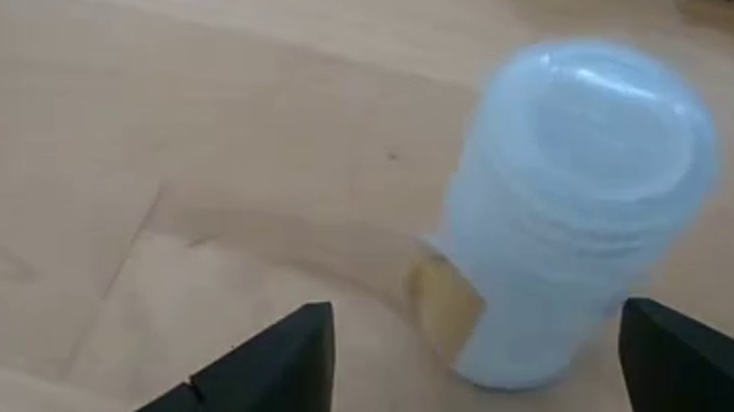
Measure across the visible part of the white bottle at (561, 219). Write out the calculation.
Physical size: about 3.0 cm
Edge pixels: (465, 144), (638, 279)
Size in pixels = sqrt((638 - 465)^2 + (279 - 144)^2) = 219 px
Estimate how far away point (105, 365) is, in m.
0.117
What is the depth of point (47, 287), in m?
0.125
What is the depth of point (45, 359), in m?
0.117
